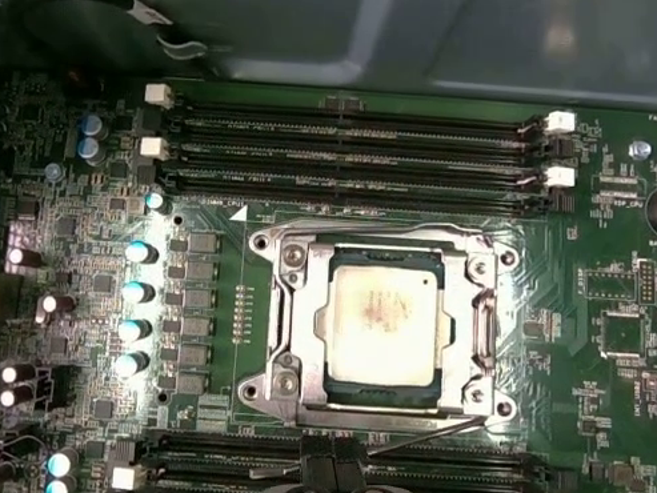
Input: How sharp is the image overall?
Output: Slightly soft and grainy
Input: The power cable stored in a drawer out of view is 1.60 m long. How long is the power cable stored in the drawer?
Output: 1.60 m
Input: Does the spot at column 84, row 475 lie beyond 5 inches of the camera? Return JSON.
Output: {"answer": true}
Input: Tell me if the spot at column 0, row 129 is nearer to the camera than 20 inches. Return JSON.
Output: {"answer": true}
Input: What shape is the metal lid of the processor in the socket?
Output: It is roughly square with rounded corners.
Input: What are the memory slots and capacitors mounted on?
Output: A green circuit board
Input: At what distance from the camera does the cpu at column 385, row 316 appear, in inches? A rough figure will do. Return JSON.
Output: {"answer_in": 8}
